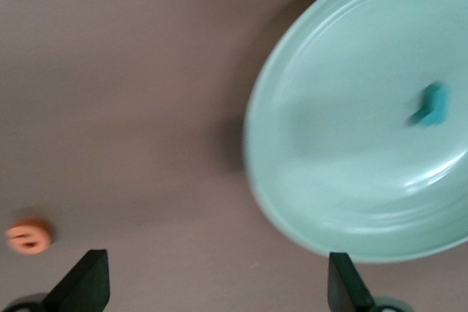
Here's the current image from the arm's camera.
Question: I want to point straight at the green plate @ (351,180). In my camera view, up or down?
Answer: up

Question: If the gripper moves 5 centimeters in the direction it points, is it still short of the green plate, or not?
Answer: Yes

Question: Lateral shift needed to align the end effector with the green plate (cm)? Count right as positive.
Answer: +8.2

